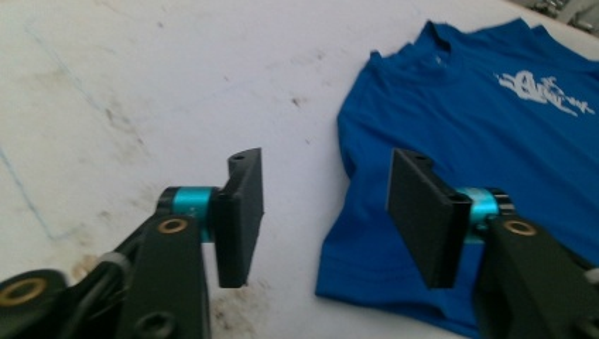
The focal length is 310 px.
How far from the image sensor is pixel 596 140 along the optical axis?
0.274 meters

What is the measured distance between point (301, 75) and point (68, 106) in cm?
17.2

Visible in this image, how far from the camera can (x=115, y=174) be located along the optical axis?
17.2 cm

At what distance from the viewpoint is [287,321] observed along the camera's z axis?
137 millimetres

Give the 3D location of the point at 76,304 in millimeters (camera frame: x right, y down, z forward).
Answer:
(-42, 25, 57)

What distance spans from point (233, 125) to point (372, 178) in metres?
0.100

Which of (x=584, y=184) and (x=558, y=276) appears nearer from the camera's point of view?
(x=558, y=276)

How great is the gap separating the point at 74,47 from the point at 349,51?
23.9 centimetres

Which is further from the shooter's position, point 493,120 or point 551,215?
point 493,120

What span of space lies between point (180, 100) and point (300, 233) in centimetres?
13.1

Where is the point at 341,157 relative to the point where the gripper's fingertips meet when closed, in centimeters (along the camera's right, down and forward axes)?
(1.8, -1.0, 9.7)

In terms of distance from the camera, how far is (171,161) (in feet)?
0.603

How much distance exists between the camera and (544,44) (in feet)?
1.279

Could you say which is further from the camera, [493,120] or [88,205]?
[493,120]

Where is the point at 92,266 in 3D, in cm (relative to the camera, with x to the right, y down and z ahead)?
(-9.5, 4.4, 13.9)

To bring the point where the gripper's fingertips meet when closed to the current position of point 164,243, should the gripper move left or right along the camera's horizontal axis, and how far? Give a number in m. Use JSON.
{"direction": "left", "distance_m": 0.038}

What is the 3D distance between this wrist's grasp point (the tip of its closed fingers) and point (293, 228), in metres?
0.065

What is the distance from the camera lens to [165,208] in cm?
8.0

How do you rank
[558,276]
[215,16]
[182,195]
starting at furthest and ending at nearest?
[215,16]
[182,195]
[558,276]

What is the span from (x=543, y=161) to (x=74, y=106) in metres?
0.343

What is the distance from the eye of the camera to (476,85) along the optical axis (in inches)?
11.80

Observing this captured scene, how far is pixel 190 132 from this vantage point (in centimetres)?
20.1

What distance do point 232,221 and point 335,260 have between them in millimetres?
94

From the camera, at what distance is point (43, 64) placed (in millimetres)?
222

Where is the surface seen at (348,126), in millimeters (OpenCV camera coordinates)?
(35, -31, 220)

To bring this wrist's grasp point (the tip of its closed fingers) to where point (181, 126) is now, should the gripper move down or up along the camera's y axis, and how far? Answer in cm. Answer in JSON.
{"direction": "up", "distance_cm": 3.1}

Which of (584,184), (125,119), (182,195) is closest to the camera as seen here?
(182,195)
